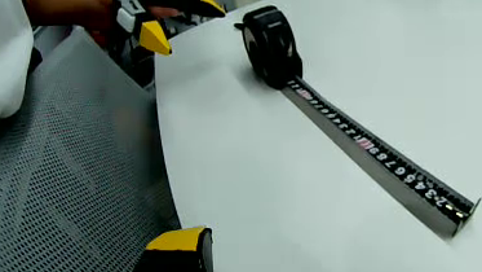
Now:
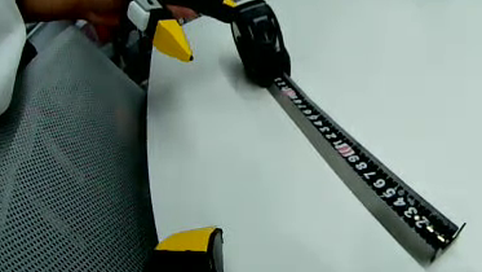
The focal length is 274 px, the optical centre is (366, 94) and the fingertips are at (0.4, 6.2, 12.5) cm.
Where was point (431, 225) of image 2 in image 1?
[450, 203]
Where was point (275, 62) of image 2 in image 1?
[288, 66]
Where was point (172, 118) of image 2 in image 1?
[186, 120]
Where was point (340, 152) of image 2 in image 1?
[361, 145]
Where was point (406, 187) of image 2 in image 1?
[424, 172]
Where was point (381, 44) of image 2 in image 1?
[385, 47]
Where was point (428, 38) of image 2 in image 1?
[427, 40]
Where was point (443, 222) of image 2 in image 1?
[460, 200]
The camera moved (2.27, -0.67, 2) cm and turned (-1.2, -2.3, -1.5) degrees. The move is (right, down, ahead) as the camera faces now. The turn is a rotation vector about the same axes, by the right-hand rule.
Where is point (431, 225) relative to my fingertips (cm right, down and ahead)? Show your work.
Same point in image 1: (450, 203)
Lens distortion: significant, but it mostly cancels in the depth
Without the rotation = (450, 203) rotated by (1.2, 2.3, 1.5) degrees = (459, 200)
Disparity in x = 459 - 431 = 28 px
Pixels from centre = 459 - 366 = 93 px
Depth = (focal length · move right - pixels from centre · move ahead) / disparity = (274 · 2.27 - 93 · 2) / 28 = (621.98 - 186) / 28 = 435.98 / 28 = 15.6 cm
Right of the camera ≈ 4.1 cm
Down from the camera ≈ 8.2 cm
From the fingertips = (right, down, depth) - fingertips = (4.1, 8.2, 15.6) - (0.4, 6.2, 12.5) = (3.7, 2.0, 3.1) cm
Between the fingers? no
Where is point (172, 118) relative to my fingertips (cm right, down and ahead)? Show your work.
Same point in image 1: (186, 120)
Lens distortion: too large to triangulate
Depth by eye ≈ 24.6 cm
Right of the camera ≈ -21.4 cm
Down from the camera ≈ 2.6 cm
From the fingertips = (right, down, depth) - fingertips = (-21.4, 2.6, 24.6) - (0.4, 6.2, 12.5) = (-21.8, -3.6, 12.1) cm
Between the fingers? no
